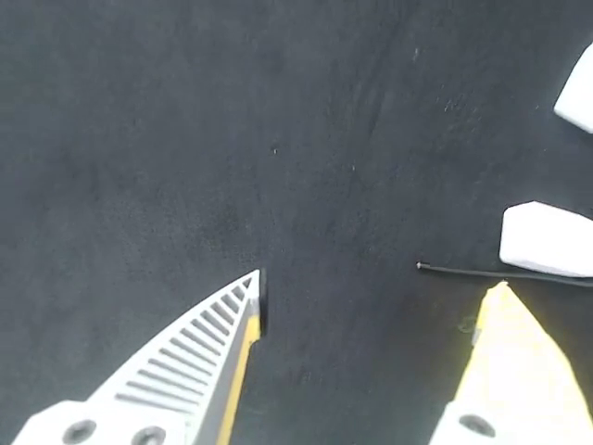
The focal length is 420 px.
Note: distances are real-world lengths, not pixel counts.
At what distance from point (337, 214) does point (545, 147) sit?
12.4 centimetres

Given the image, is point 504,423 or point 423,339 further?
point 423,339

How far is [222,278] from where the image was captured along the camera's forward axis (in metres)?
0.23

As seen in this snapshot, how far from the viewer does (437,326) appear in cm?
22.8

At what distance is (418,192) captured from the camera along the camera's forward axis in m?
0.24

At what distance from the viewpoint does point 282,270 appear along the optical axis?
23.0 cm

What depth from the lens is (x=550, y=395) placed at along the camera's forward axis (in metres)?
0.08

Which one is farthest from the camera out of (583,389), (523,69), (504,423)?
(523,69)

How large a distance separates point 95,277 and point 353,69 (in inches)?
7.27

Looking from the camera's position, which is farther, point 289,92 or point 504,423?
point 289,92

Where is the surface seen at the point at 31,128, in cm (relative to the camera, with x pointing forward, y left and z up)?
(23.8, 14.4, 5.0)

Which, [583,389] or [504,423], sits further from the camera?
[583,389]

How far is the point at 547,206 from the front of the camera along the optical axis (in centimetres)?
23.0

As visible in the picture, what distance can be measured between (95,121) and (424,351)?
0.725ft

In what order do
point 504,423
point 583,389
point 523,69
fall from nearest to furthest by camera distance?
point 504,423
point 583,389
point 523,69

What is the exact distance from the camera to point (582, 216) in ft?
0.74

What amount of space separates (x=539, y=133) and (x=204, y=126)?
0.625 feet

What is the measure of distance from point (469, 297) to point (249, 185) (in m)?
0.13

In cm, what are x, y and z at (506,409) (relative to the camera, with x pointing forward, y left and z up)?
(7.9, -4.1, -3.6)

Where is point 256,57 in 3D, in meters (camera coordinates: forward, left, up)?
(0.244, 0.018, 0.092)

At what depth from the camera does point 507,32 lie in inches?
9.73

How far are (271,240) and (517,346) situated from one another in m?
0.15

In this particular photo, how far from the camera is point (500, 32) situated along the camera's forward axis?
24.7 cm
